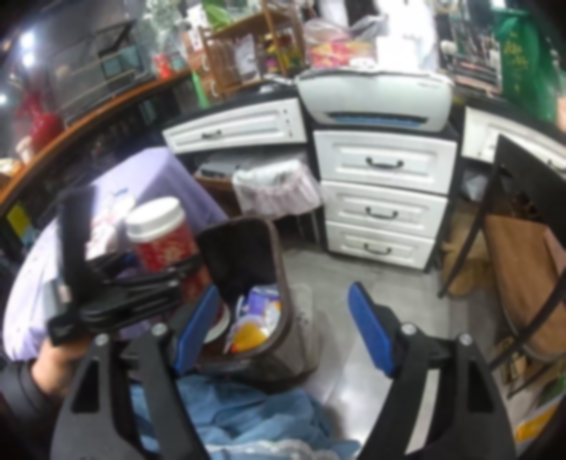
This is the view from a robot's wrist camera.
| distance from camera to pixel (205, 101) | 0.868 meters |
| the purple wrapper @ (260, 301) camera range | 0.549 meters |
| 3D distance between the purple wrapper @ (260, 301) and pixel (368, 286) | 0.486 meters |
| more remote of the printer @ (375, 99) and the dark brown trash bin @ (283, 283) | the printer |
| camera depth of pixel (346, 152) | 0.598 meters |
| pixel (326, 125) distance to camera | 0.579 meters |
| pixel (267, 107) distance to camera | 0.602 meters |
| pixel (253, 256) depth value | 0.524 meters |
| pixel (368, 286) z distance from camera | 0.812 meters |
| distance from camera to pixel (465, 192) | 0.632 meters |
